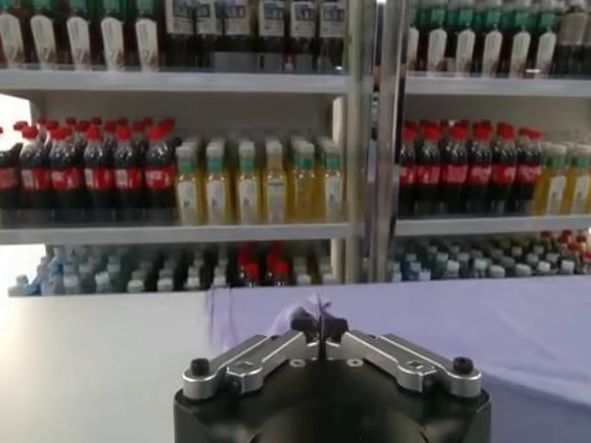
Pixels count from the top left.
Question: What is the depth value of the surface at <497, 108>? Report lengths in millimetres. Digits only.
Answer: 1367

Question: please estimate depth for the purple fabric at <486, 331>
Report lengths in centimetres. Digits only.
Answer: 39.8

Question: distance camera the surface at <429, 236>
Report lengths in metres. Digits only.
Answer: 1.302

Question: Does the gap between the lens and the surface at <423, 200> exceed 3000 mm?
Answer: No

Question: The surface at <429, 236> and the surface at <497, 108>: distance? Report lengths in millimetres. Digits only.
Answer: 511

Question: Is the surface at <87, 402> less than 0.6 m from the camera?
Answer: Yes

